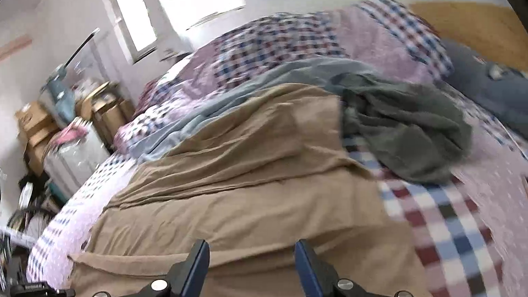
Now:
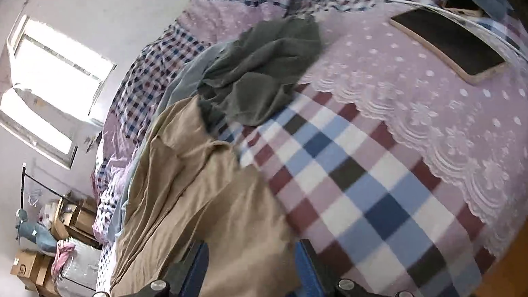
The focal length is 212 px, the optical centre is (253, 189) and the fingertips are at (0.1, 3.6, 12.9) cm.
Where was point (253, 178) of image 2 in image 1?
[408, 239]
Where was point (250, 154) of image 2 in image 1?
[398, 205]
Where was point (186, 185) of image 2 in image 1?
[291, 176]
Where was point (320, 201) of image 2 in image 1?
[456, 296]
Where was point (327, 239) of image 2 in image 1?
out of view
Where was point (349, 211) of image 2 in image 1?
out of view
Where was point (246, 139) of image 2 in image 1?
[387, 182]
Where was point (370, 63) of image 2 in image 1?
[506, 205]
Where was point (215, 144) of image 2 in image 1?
[355, 164]
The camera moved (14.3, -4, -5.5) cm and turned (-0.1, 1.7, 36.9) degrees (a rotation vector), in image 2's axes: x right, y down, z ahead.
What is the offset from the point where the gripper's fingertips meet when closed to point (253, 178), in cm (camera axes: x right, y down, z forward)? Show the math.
Match in image 1: (408, 239)
Lens distortion: too large to triangulate
Depth: about 22.4 cm
Right of the camera = (x - centre x) * depth / focal length = (253 - 253) * 22.4 / 212 = 0.0 cm
Down from the camera = (y - centre y) * depth / focal length = (178 - 189) * 22.4 / 212 = -1.2 cm
Offset = (right, down, depth) - fingertips = (0.0, -1.2, 22.4) - (0.1, 3.6, 12.9) = (-0.1, -4.8, 9.5) cm
Is that point where the fingertips would close? no
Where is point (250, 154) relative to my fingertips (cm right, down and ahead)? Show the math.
Match in image 1: (398, 205)
Lens distortion: too large to triangulate
Depth: about 26.5 cm
Right of the camera = (x - centre x) * depth / focal length = (250 - 253) * 26.5 / 212 = -0.4 cm
Down from the camera = (y - centre y) * depth / focal length = (154 - 189) * 26.5 / 212 = -4.4 cm
Offset = (right, down, depth) - fingertips = (-0.4, -4.4, 26.5) - (0.1, 3.6, 12.9) = (-0.5, -8.0, 13.6) cm
Is that point where the fingertips would close? no
